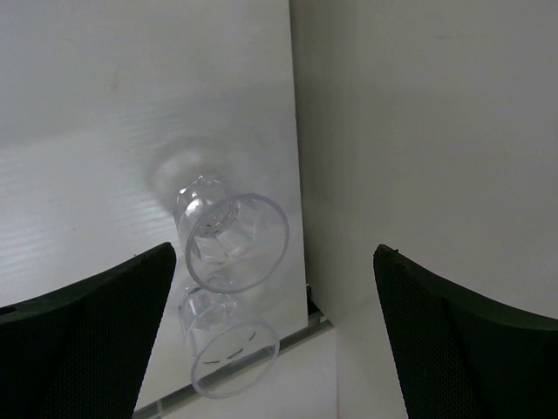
From the camera's viewpoint, the farther of the spot at pixel column 269, row 160 and the spot at pixel column 453, row 63 is the spot at pixel column 269, row 160.
Measured from the camera, the spot at pixel column 174, row 102 is 21.7 cm away.
The distance separating the spot at pixel column 64, row 183 and the spot at pixel column 295, row 225 is roughly 17.5 cm.
Looking at the spot at pixel column 295, row 225 and the spot at pixel column 411, row 312, what sits nearer the lens is the spot at pixel column 411, row 312.
In camera coordinates, the spot at pixel column 64, row 183 has a depth of 20.4 cm.
